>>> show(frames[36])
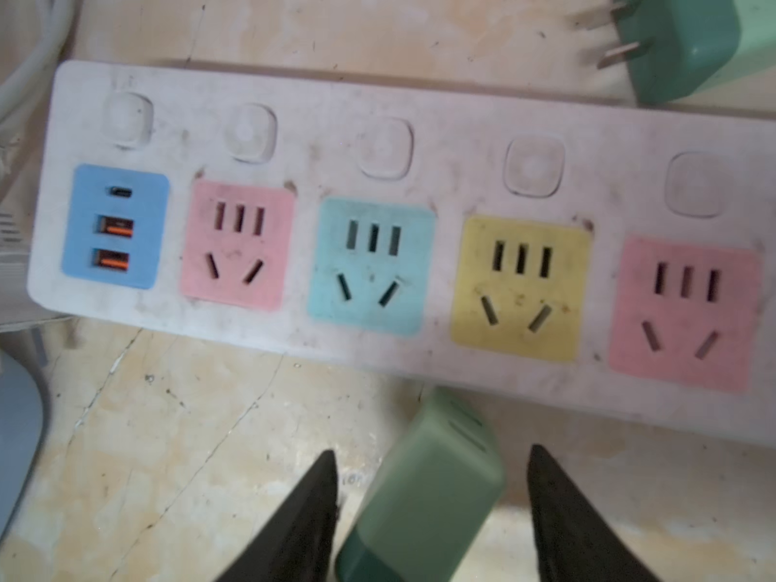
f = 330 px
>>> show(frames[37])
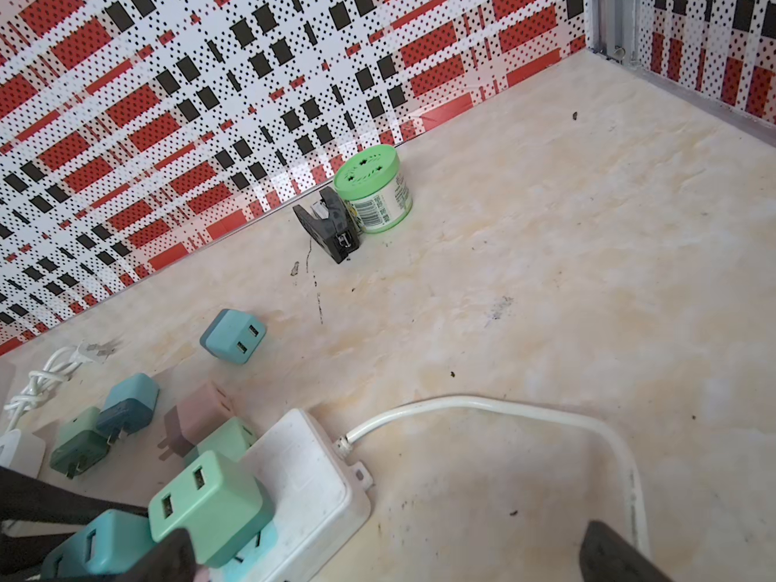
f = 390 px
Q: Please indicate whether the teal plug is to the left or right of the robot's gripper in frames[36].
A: right
